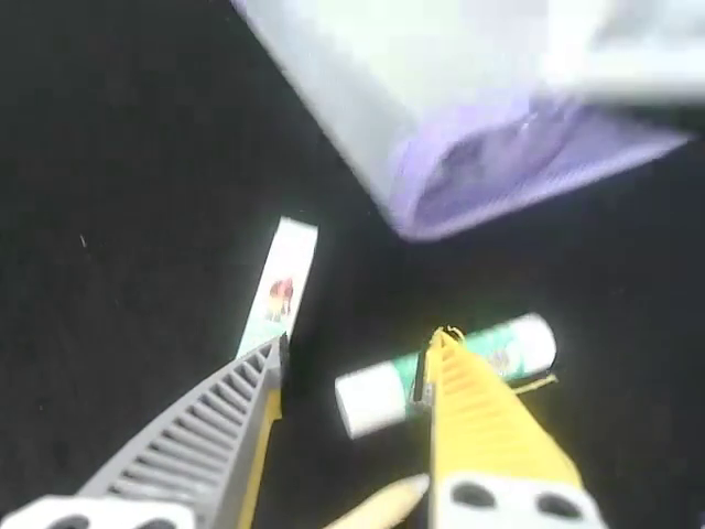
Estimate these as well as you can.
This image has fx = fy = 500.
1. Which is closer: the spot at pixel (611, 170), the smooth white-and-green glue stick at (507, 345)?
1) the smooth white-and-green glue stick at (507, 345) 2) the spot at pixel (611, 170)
1)
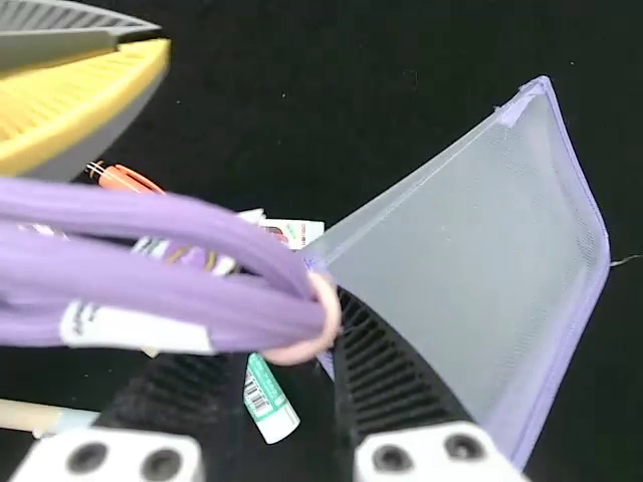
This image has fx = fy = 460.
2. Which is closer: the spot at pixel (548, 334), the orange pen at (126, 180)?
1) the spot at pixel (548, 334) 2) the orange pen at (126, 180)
1)
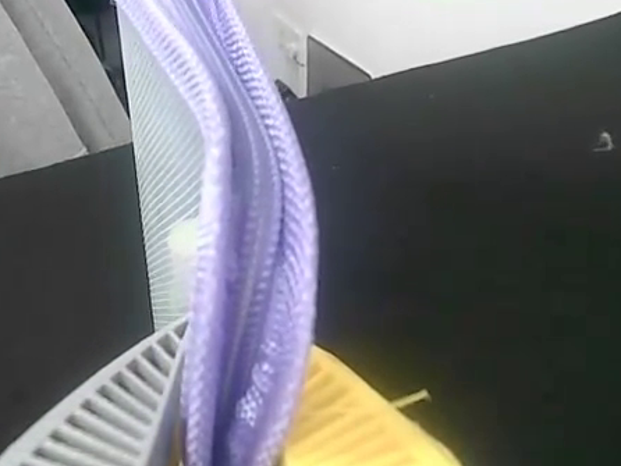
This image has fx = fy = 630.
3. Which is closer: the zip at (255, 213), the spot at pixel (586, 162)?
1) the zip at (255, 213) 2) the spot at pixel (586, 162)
1)
